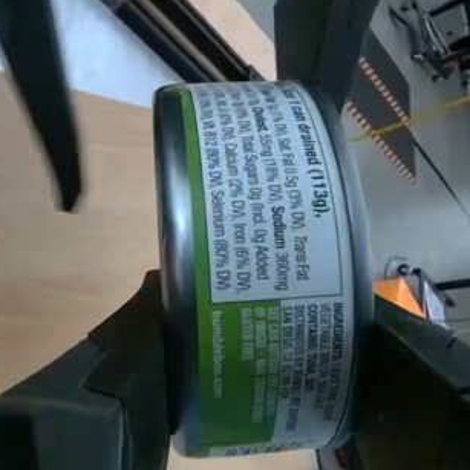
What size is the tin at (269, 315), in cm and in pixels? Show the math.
True span ≈ 7.1 cm
Endpoints: (252, 82), (279, 450)
Span in pixels = √((279 - 252)² + (450 - 82)²) = 369 px
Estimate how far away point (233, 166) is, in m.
0.086
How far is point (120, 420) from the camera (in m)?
0.063
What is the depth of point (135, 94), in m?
0.438
